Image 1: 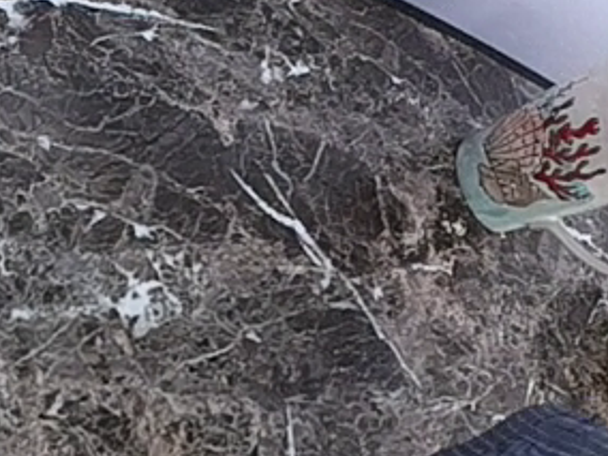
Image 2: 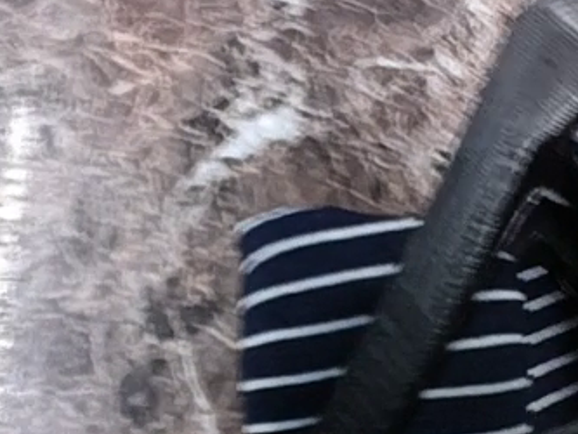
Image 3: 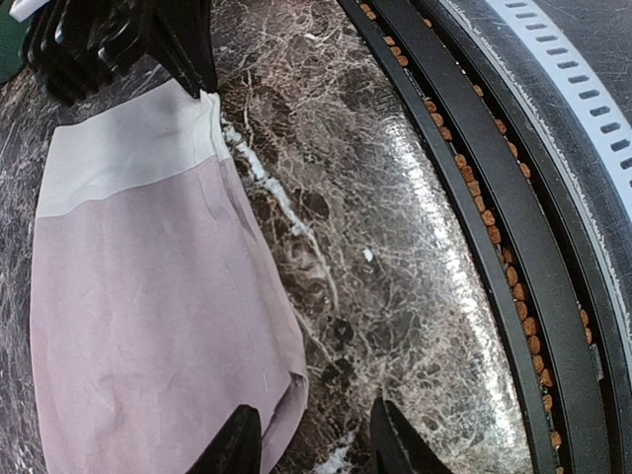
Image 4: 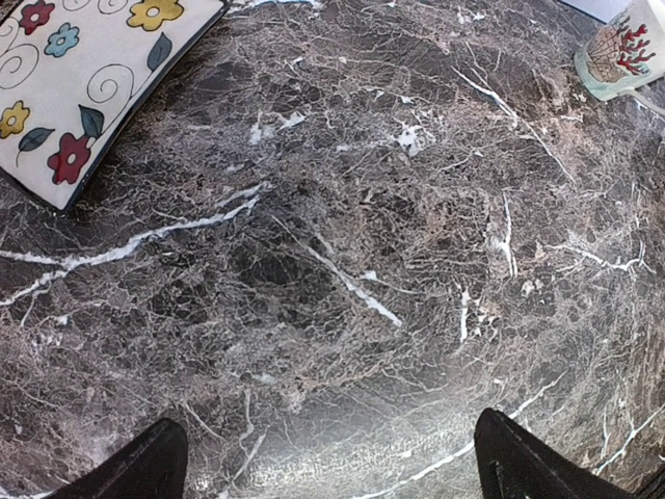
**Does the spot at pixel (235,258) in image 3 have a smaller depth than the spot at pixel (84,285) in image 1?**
Yes

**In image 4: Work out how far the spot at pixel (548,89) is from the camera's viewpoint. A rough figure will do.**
Around 31 centimeters

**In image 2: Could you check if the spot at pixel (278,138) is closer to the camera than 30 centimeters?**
Yes

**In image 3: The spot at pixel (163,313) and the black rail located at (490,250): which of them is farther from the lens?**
The spot at pixel (163,313)

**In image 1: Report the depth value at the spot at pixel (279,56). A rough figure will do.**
Around 44 centimeters

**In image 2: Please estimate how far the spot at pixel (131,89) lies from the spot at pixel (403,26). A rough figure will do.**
Around 7 centimeters

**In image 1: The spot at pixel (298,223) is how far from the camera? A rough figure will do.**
Around 40 centimeters

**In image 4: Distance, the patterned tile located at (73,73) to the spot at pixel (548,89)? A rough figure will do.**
Around 45 centimeters

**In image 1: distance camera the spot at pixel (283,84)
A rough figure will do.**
Around 43 centimeters

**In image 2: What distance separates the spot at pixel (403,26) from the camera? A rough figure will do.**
Around 14 centimeters

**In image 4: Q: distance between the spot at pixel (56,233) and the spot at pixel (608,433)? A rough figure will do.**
Around 56 centimeters

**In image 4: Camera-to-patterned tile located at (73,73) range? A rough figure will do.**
Around 21 centimeters

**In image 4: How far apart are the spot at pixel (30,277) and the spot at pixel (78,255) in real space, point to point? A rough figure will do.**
Around 5 centimeters

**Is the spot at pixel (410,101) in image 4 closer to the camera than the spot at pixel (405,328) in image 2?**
No

